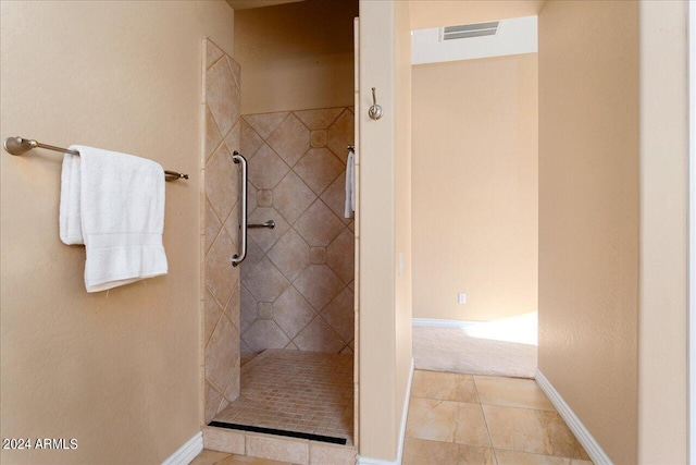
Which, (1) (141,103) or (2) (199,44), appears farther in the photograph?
(2) (199,44)

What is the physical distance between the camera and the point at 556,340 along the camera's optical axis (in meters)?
2.19

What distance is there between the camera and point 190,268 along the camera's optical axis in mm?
1673

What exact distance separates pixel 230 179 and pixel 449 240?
2806 mm

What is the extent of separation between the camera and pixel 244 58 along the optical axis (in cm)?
290

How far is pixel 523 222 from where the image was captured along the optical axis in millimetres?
3922

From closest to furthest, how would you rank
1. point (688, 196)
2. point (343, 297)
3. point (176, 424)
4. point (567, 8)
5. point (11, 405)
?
point (11, 405) < point (688, 196) < point (176, 424) < point (567, 8) < point (343, 297)

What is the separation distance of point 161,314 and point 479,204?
11.2ft

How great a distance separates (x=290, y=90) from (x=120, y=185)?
196 cm

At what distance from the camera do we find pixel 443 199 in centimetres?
410

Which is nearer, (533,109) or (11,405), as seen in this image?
(11,405)

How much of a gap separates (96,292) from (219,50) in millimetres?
1295

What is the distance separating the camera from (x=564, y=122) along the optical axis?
6.70 feet

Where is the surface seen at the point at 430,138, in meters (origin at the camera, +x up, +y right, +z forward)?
(1.06, 0.93, 4.11)

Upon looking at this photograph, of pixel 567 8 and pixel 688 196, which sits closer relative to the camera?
pixel 688 196

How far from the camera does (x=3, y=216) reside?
3.12ft

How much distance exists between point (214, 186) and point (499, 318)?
11.2 feet

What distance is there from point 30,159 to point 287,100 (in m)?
2.07

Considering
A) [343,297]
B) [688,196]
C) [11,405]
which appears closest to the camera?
[11,405]

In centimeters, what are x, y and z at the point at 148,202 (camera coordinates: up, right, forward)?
(11, -71, 129)

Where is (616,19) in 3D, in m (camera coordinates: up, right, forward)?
(0.90, 1.13, 1.52)

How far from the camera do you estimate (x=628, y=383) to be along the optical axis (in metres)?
1.43

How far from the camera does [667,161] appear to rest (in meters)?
1.34
